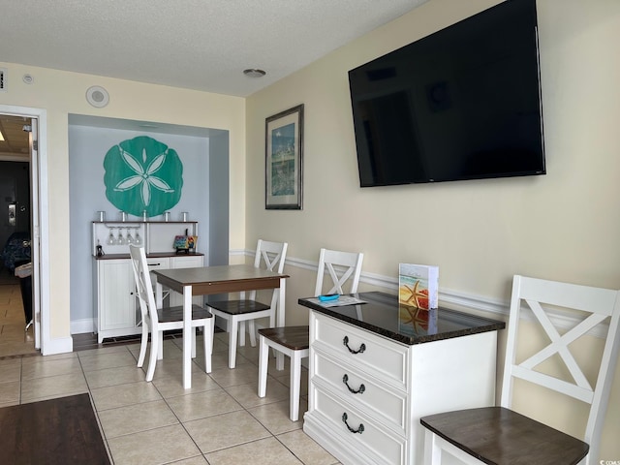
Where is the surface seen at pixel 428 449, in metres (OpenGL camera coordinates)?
(0.45, -0.83, -1.74)

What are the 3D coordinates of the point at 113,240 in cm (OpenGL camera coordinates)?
(-205, -9, -477)

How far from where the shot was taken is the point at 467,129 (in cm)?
220

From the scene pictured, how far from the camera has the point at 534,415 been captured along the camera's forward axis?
201 centimetres

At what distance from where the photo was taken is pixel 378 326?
202 cm

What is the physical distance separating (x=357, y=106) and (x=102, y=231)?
10.3 ft

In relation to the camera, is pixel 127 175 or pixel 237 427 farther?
pixel 127 175

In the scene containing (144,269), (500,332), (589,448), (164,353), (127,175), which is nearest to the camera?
(589,448)

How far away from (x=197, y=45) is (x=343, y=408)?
2.62 meters

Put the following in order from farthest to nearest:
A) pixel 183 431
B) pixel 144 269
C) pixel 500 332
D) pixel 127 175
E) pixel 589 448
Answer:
pixel 127 175, pixel 144 269, pixel 183 431, pixel 500 332, pixel 589 448

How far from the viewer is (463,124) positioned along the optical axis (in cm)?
221

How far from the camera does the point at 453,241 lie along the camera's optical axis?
241 cm

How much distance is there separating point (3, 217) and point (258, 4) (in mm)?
10464

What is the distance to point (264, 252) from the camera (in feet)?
13.7

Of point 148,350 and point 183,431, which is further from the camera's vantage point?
point 148,350

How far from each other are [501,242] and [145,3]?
2343 millimetres

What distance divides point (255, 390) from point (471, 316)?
5.36ft

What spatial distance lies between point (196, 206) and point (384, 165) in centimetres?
305

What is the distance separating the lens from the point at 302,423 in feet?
8.78

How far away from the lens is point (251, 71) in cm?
384

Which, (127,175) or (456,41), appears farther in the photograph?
(127,175)

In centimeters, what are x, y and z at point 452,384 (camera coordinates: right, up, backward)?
(61, -65, -196)

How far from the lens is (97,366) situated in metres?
3.61
